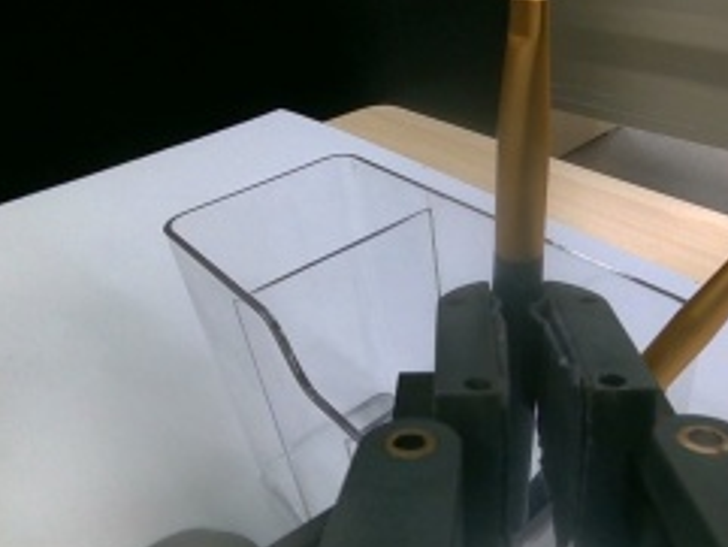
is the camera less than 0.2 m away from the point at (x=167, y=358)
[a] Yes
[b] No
b
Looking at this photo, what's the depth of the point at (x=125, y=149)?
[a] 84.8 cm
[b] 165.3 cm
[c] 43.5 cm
a
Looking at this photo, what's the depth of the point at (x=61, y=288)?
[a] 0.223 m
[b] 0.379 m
b
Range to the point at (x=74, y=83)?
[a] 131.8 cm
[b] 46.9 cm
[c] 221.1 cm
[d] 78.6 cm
d
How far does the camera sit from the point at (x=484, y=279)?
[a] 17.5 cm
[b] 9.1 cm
a
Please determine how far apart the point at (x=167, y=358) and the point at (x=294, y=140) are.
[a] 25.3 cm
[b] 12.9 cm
a
